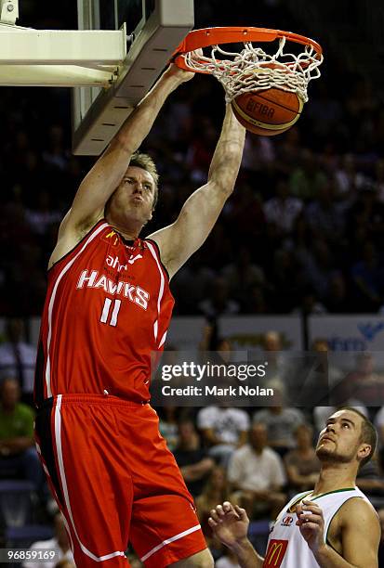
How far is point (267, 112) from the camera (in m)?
7.184
